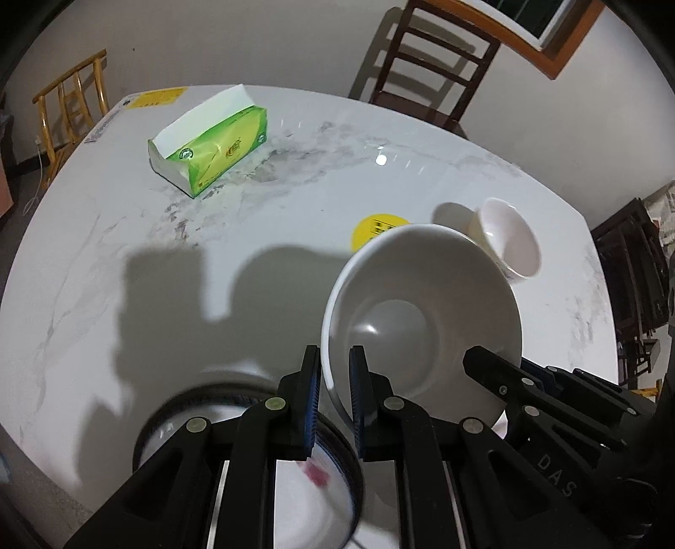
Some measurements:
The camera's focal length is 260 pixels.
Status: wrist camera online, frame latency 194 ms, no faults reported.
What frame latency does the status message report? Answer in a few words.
194 ms
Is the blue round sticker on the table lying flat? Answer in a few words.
The round sticker is yellow, not blue.
Next, the distance between the green tissue pack at <209, 154> and the large white bowl at <422, 313>.
26.2 cm
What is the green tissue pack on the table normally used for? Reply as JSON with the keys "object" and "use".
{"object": "green tissue pack", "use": "holding tissues for wiping hands, faces or spills"}
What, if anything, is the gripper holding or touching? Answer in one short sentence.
The gripper has the rim of a large white bowl between its fingers.
